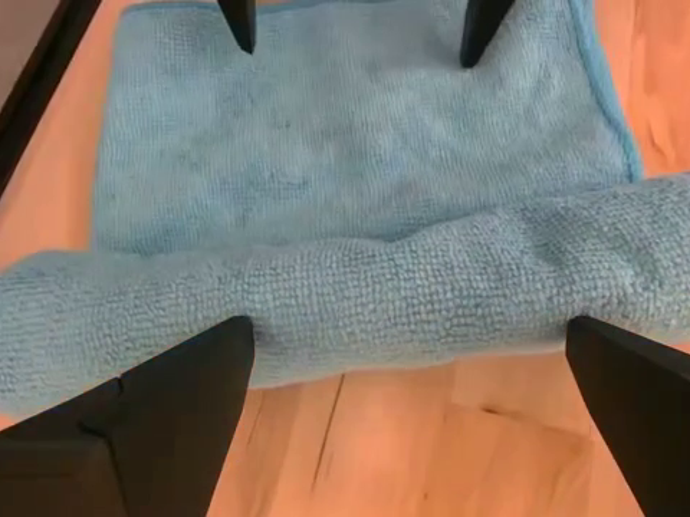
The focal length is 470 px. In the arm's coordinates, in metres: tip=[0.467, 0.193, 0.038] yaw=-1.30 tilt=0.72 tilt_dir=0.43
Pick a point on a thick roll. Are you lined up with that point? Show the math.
Thick roll: at (383, 293)
Spot straight below the gripper: (427, 339)
Error right in the image ≈ -0.011 m
Error up in the image ≈ 0.010 m
Image right, in the arm's axes = (cos(yaw), sin(yaw)) = (cos(-1.30), sin(-1.30)) = (0.267, -0.964)
Image up, in the arm's axes = (-sin(yaw), cos(yaw)) = (0.964, 0.267)
Move = error right · image right + error up · image up = -0.011 · (0.267, -0.964) + 0.010 · (0.964, 0.267) = (0.007, 0.013) m
Goal = tip + move = (0.467, 0.193) + (0.007, 0.013) = (0.474, 0.206) m
Length of the move = √(0.007² + 0.013²) = 0.015 m
Lined up (within 0.02 m)? 0.015 < 0.02, so yes
